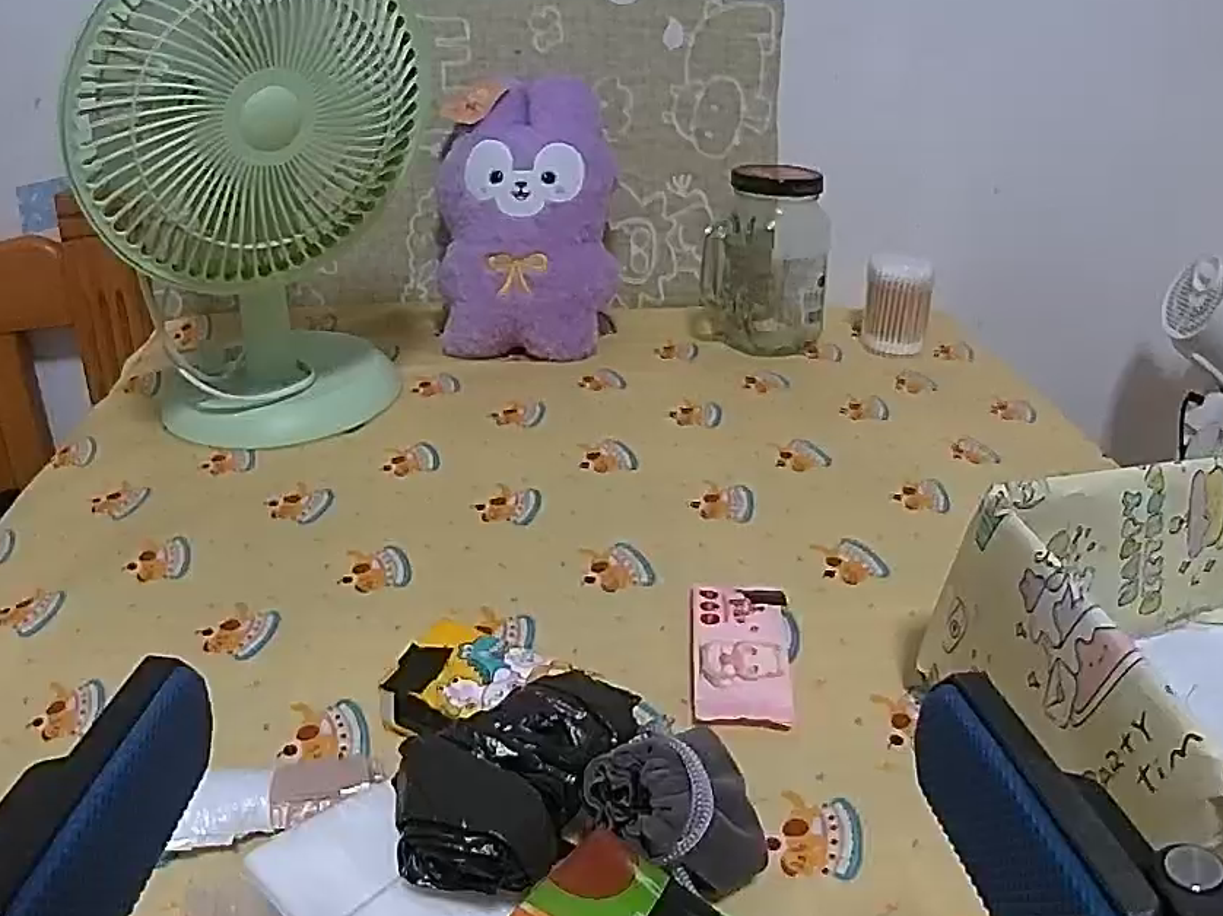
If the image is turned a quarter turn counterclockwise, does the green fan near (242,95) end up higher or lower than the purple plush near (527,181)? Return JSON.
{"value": "lower"}
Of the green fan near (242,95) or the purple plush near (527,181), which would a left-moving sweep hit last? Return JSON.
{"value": "the green fan"}
